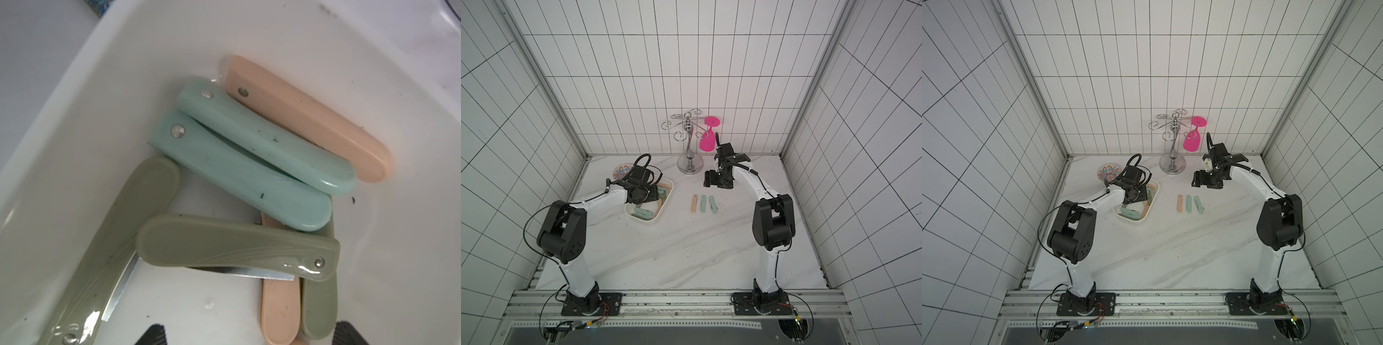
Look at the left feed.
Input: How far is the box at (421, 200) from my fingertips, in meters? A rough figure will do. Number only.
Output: 0.11
